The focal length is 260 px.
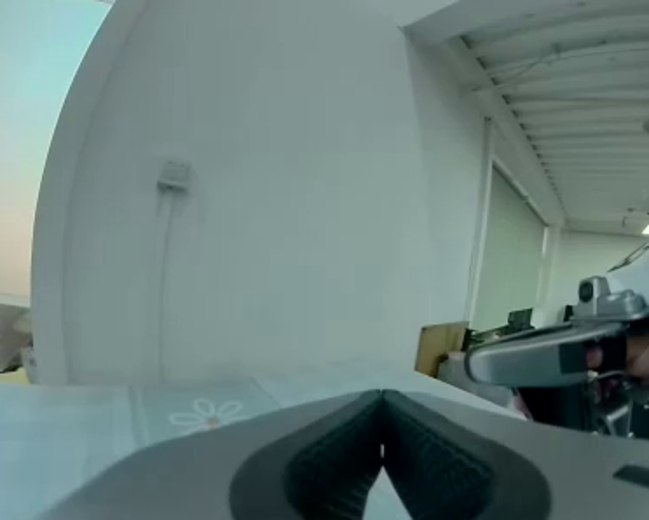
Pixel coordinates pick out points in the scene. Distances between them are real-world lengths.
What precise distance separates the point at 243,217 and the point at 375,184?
626mm

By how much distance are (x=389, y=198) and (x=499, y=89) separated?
1.549 meters

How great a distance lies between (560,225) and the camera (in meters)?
3.927

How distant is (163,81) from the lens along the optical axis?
2.241 ft

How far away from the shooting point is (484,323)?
2.446 meters

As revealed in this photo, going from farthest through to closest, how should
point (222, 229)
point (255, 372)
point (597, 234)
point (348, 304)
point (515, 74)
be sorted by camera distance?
point (597, 234), point (515, 74), point (348, 304), point (255, 372), point (222, 229)

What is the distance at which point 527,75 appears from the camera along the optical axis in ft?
4.391

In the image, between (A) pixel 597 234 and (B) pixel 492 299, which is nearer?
(B) pixel 492 299

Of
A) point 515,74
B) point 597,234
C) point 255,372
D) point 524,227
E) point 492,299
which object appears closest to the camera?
point 255,372

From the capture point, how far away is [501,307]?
2.724 m

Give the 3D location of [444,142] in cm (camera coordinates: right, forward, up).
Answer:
(73.0, 146.9, 76.1)

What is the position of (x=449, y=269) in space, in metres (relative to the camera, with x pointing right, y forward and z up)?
(0.828, 1.624, -0.064)

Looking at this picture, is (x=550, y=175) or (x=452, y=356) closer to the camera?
(x=452, y=356)

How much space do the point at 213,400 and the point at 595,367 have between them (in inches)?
24.36

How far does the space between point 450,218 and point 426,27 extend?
46.42 inches

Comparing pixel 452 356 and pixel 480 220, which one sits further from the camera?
pixel 480 220

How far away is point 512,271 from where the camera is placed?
2.816m

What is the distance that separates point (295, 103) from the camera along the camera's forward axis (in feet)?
3.052

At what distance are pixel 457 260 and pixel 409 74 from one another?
1.246m

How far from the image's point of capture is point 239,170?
861 mm

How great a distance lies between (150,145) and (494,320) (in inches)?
130.14

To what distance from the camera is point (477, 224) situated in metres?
1.806

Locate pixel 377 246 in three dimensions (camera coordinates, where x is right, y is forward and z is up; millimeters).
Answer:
(251, 1233, 63)
